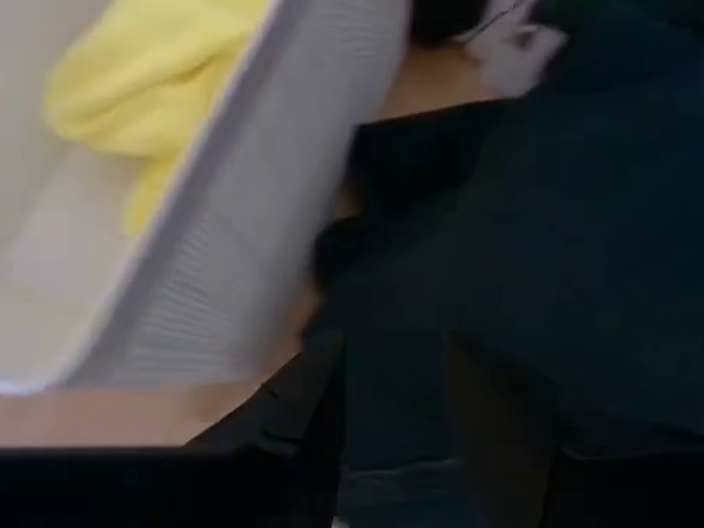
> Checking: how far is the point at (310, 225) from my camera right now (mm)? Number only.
334
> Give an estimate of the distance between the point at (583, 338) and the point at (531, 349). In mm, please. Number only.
18
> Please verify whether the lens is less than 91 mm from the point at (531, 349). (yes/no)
No.
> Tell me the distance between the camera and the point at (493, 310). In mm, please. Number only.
183
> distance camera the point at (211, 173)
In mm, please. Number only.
179
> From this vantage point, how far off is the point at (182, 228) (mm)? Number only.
174
